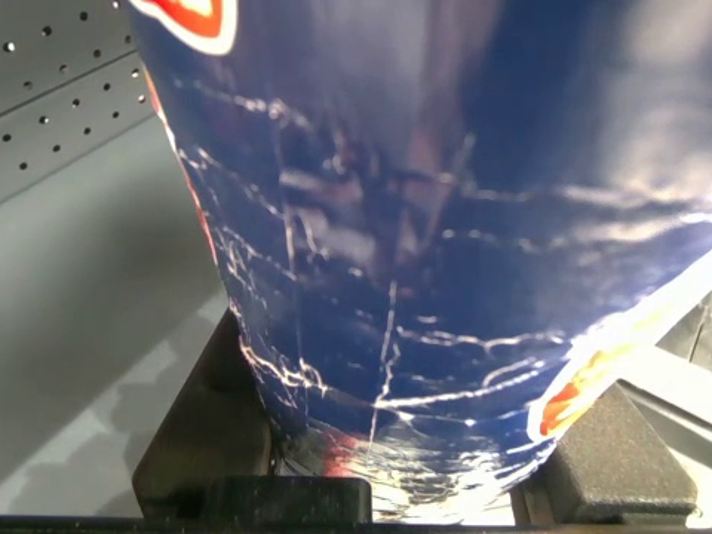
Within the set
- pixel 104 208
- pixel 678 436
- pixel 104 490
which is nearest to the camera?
pixel 104 490

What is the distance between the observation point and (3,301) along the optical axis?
255 mm

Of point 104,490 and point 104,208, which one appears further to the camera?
point 104,208

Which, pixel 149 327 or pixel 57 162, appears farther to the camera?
pixel 57 162

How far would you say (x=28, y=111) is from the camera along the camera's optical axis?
0.947 feet

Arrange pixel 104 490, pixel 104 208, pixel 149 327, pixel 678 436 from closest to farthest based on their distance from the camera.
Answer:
pixel 104 490, pixel 149 327, pixel 104 208, pixel 678 436

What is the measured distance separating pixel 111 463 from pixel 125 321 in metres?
0.076

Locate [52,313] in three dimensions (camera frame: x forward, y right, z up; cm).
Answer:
(25.6, -16.4, -2.5)

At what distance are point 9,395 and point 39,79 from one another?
0.186 meters

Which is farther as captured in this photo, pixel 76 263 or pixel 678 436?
pixel 678 436

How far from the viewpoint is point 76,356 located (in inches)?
9.66

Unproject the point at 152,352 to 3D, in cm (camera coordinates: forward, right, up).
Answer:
(25.4, -10.9, -4.6)

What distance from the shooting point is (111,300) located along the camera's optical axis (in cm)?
26.8

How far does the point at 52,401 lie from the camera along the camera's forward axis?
0.230 meters

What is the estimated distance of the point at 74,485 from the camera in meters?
0.210

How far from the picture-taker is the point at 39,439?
0.218m

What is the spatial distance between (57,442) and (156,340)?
66mm

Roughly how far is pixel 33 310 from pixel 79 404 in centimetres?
6.3

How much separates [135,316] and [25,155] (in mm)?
135

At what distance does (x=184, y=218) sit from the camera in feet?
1.026

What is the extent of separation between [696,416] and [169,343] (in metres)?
0.442

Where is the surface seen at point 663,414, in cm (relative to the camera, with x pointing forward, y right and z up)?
(42.9, 27.2, -13.1)

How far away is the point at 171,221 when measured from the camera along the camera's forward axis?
1.016 ft
